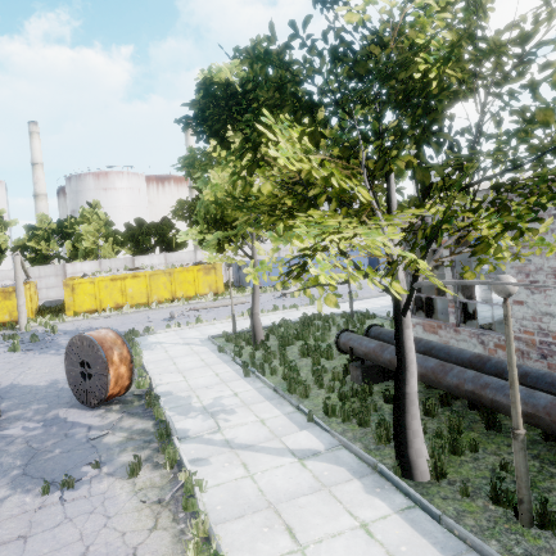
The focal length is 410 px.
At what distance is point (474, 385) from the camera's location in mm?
8302

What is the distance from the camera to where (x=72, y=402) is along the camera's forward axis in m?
12.1

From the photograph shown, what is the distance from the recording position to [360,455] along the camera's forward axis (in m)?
8.20

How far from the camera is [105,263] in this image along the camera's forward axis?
35.8 m

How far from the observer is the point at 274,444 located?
8.93 metres

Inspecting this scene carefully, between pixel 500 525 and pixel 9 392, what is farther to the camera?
pixel 9 392

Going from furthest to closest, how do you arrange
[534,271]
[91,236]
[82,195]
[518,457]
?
[82,195] > [91,236] > [534,271] > [518,457]

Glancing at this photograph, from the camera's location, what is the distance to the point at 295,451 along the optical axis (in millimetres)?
8596

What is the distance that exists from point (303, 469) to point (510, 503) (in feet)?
10.6

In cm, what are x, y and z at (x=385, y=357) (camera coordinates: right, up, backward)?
(260, -190, -1059)

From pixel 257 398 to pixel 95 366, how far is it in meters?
4.53

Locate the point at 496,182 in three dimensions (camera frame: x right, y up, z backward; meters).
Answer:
(3.45, 1.55, -6.75)

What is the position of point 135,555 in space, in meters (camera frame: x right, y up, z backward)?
(-2.06, -3.90, -6.07)

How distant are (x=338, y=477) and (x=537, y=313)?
6462 millimetres

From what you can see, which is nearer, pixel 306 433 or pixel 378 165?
pixel 378 165

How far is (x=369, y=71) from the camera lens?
4.25 metres

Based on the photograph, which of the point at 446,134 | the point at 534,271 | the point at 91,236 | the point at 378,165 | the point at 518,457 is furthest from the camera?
the point at 91,236

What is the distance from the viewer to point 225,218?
1499cm

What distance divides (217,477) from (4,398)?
9.06 meters

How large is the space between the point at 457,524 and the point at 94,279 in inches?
1092

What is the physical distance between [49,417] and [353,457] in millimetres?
8136

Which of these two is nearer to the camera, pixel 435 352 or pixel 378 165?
pixel 378 165

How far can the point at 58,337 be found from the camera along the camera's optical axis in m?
21.8
